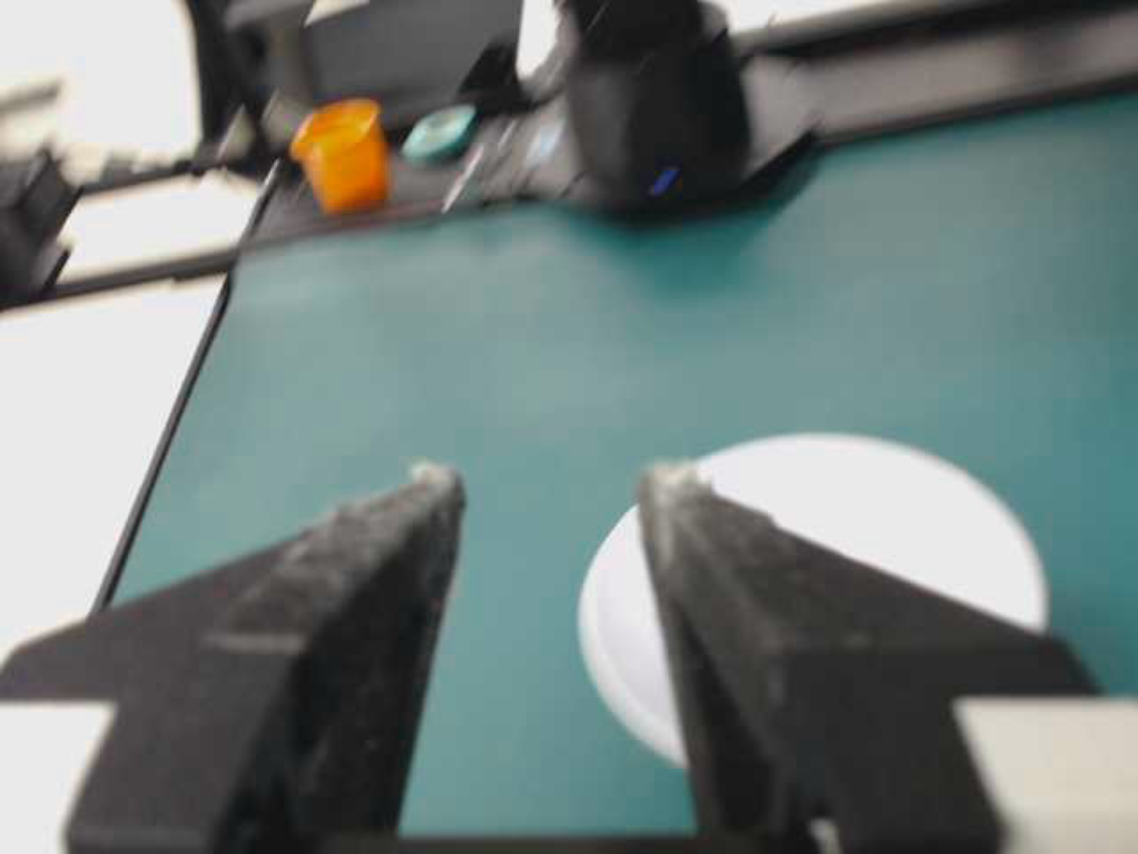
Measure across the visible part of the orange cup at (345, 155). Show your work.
Physical size: about 6.1 cm
Edge pixels: (301, 164), (387, 148)
Size in the image = sqrt((387 - 301)^2 + (164 - 148)^2) = 87 px
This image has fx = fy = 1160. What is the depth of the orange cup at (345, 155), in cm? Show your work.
Distance from the camera = focal length * physical size / size in the image = 1160 * 6.1 / 87 = 81.3 cm
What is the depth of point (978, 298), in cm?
59.4
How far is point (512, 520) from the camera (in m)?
0.55
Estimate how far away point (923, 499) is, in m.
0.43
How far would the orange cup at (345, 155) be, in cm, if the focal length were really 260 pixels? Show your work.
Distance from the camera = focal length * physical size / size in the image = 260 * 6.1 / 87 = 18.2 cm
